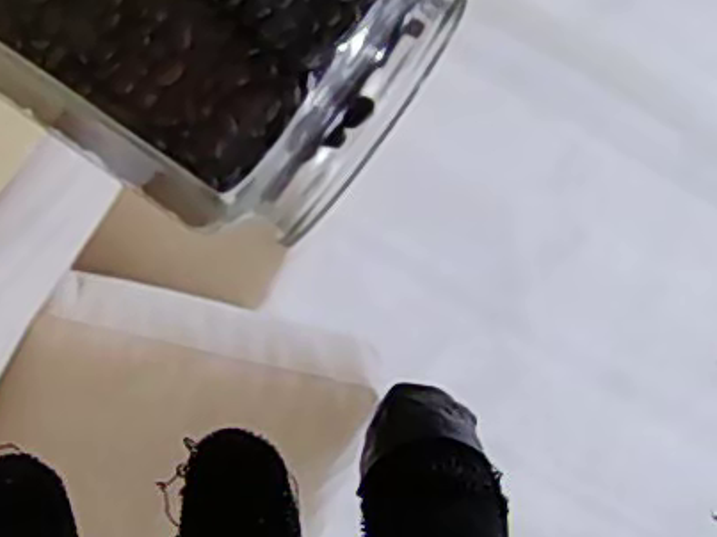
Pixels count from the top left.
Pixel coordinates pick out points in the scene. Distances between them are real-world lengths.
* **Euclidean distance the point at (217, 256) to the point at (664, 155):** 37 cm
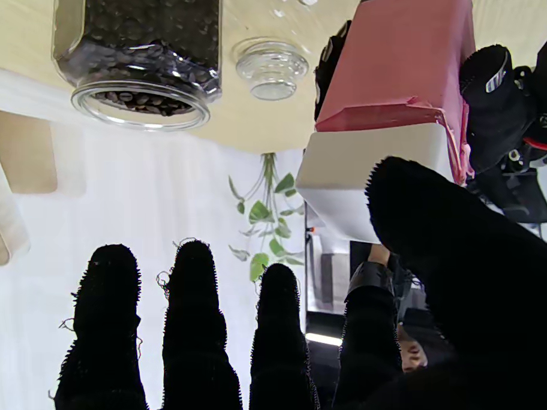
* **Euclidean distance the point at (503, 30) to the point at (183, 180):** 63 cm
